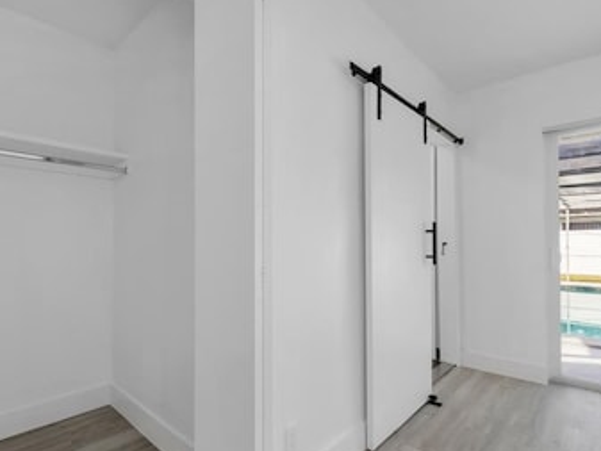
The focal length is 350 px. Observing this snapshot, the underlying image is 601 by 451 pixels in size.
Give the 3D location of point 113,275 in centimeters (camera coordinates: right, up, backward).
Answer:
(-139, -37, -225)

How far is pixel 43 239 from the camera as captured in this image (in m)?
1.94

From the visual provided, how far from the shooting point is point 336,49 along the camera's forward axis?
2.02 meters

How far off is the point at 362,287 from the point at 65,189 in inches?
78.9

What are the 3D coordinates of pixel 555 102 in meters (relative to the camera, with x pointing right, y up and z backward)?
(1.98, 0.99, -3.37)

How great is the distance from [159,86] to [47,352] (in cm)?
181

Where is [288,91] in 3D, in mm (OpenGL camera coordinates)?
(-106, 610, -1647)

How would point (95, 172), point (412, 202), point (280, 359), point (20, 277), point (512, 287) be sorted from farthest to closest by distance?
point (512, 287)
point (412, 202)
point (95, 172)
point (20, 277)
point (280, 359)

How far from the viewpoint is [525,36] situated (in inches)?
115

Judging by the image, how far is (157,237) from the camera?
1.92 meters

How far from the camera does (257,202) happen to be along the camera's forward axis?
1.03 m

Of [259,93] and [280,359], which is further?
[280,359]

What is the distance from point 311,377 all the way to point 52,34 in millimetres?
2631

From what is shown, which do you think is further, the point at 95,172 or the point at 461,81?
the point at 461,81

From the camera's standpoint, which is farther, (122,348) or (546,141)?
(546,141)

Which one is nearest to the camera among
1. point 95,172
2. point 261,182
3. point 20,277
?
point 261,182

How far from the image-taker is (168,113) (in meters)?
1.93

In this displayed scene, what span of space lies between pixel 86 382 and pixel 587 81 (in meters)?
4.41

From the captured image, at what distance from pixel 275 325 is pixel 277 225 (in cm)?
44

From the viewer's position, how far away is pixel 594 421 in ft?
8.66

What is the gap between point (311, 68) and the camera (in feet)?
5.95

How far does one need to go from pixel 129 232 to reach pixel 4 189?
0.76 meters

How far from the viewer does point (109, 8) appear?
6.49ft
